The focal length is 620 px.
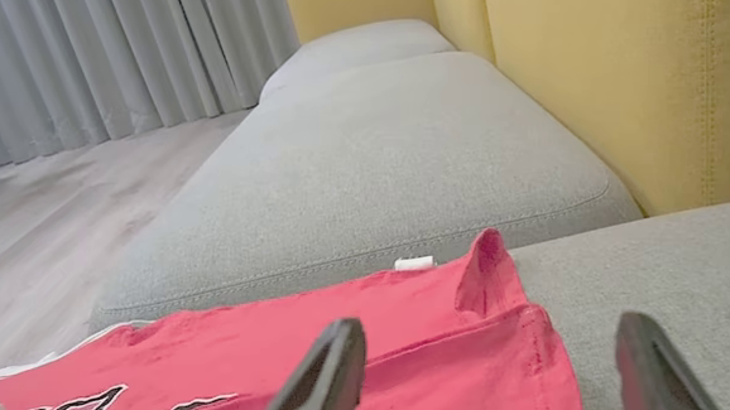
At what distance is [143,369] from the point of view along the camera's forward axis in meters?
0.372

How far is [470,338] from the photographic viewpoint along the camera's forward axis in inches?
9.80

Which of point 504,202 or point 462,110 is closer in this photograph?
point 504,202

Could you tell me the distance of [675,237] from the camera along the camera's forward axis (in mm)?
374

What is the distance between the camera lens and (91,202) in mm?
2528

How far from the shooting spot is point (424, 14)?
2.682 m

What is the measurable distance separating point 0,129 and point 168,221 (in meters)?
3.552

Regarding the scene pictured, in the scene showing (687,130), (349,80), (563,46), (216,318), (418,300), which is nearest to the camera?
(418,300)

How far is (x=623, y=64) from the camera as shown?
61.7 cm

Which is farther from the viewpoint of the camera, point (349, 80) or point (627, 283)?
point (349, 80)

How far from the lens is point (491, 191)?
0.596m

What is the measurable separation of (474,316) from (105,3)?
12.213 ft

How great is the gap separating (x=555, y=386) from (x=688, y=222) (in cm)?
24.4

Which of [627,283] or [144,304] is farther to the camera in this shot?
[144,304]

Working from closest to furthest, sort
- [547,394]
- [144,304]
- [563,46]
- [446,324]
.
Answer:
1. [547,394]
2. [446,324]
3. [144,304]
4. [563,46]

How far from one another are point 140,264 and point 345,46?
1562mm

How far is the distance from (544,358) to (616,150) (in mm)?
499

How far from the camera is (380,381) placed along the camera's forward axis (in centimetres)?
25.4

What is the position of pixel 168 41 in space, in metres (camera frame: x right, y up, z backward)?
(-1.009, 0.849, -3.650)

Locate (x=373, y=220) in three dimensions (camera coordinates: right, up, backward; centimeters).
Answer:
(0.9, -1.5, -60.4)

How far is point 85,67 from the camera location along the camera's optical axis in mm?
3698

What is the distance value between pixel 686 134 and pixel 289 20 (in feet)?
10.729

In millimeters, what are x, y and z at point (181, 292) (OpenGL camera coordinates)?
(-165, -82, -602)
